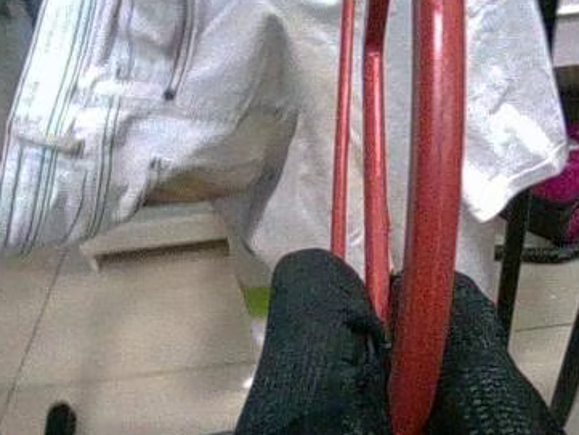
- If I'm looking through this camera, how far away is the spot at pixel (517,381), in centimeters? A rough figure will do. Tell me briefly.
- Along the camera's viewing axis, the spot at pixel (517,381) is 6 cm out.
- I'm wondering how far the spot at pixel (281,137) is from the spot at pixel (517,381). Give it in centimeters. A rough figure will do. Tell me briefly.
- From the spot at pixel (517,381) to the spot at pixel (281,137) it is 47 cm.
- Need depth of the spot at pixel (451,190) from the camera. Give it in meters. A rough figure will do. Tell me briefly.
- From where the picture was taken, the spot at pixel (451,190) is about 0.05 m away.
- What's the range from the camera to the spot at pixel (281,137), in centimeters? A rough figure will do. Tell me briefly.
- The spot at pixel (281,137) sits 52 cm from the camera.
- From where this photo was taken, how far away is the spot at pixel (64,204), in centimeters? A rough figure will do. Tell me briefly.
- In camera coordinates, the spot at pixel (64,204) has a depth of 50 cm.
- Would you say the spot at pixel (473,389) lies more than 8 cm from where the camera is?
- no
